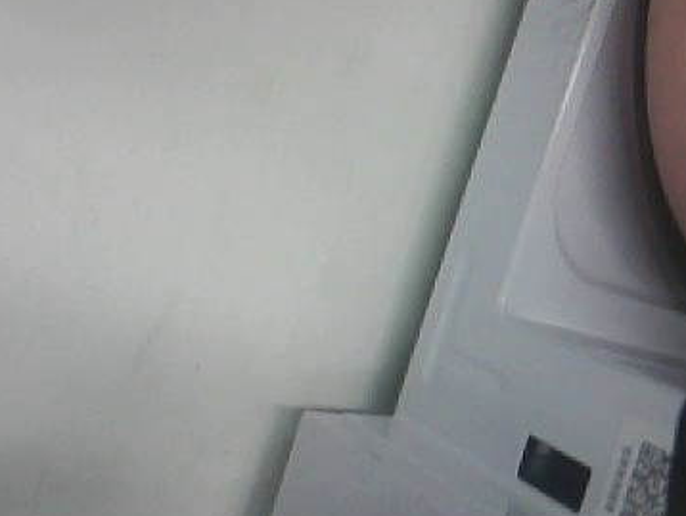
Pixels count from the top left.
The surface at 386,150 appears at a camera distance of 30.5 cm.
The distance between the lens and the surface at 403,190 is 31.2 cm.
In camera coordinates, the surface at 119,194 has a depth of 25.8 cm.
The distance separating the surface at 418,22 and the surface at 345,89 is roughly 3.4 cm.
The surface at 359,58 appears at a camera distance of 29.1 cm.
